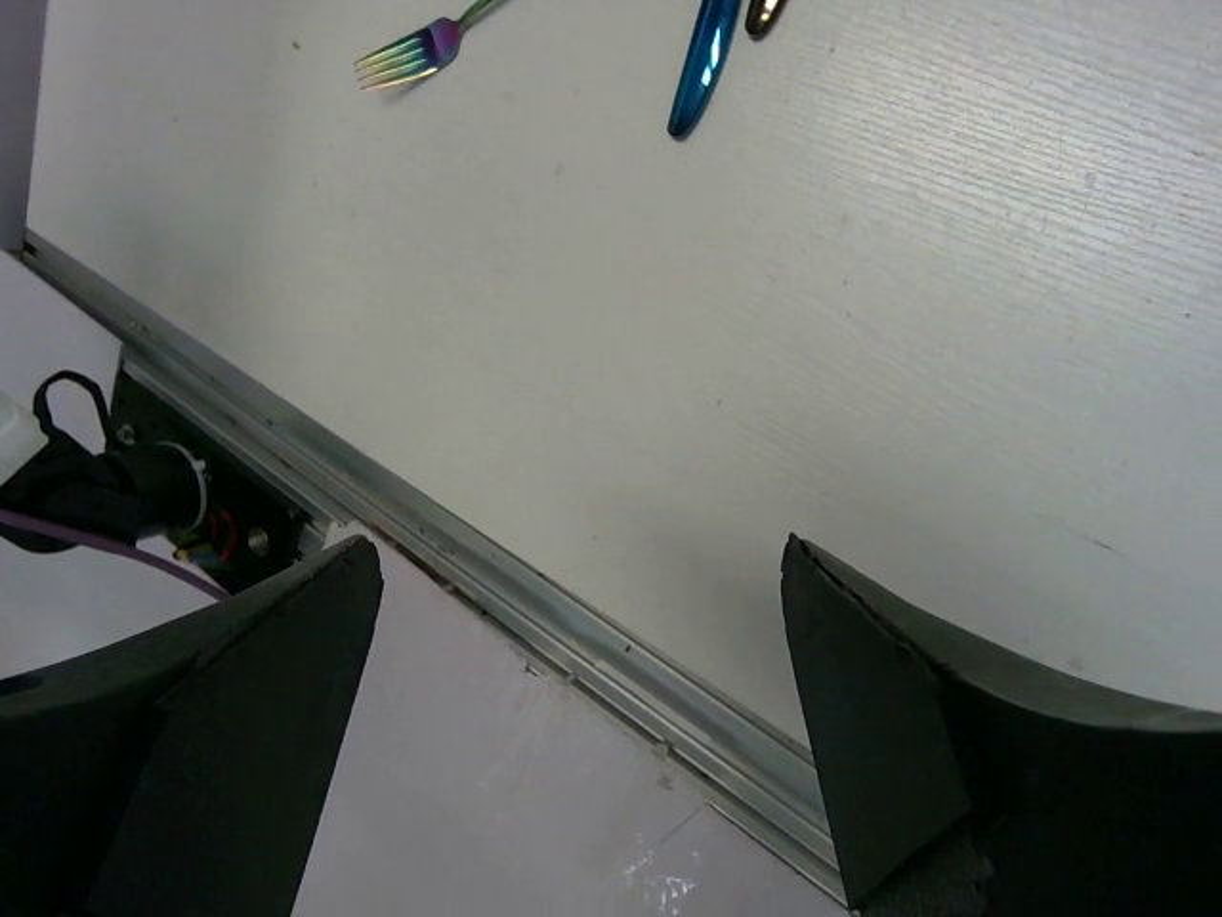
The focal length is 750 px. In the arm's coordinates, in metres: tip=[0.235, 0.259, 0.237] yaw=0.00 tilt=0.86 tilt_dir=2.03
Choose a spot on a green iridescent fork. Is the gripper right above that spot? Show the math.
Green iridescent fork: at (422, 52)
Going straight down, the gripper lands at: (818, 449)
Offset right in the image: about -0.216 m
Offset up in the image: about 0.204 m
Image right, in the arm's axes = (cos(yaw), sin(yaw)) = (cos(0.00), sin(0.00)) = (1.000, 0.000)
Image up, in the arm's axes = (-sin(yaw), cos(yaw)) = (0.000, 1.000)
Move = offset right * image right + offset up * image up = -0.216 * (1.000, 0.000) + 0.204 * (0.000, 1.000) = (-0.216, 0.204) m
New position = tip + move = (0.235, 0.259) + (-0.216, 0.204) = (0.019, 0.463) m
Distance to move = sqrt((-0.216)^2 + 0.204^2) = 0.297 m
Lined up (within 0.02 m)? 0.297 >= 0.02, so no
